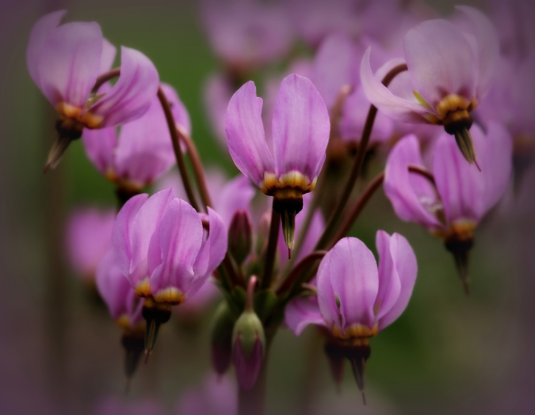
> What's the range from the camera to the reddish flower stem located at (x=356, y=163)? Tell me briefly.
14.0 cm.
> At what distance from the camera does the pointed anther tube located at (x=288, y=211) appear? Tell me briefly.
13.3 cm.
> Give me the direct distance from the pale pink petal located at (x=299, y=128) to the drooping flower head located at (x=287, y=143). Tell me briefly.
Straight line: 0.3 cm.
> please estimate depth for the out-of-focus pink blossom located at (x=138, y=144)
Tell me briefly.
Depth: 15.6 cm.
